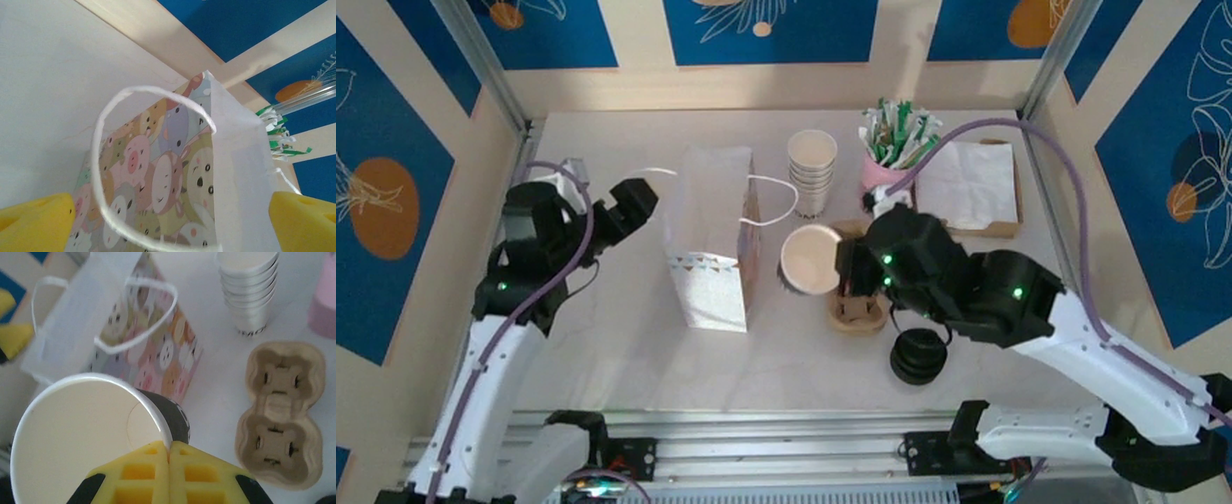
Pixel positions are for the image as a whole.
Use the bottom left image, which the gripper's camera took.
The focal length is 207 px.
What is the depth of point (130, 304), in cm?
24.7
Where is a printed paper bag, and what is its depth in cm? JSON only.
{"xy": [131, 330], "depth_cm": 25.8}
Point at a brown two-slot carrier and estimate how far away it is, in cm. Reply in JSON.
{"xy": [280, 409], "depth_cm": 29.5}
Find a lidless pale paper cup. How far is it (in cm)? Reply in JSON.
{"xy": [78, 430], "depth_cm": 13.4}
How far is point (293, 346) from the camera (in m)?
0.318
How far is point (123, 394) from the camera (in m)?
0.140
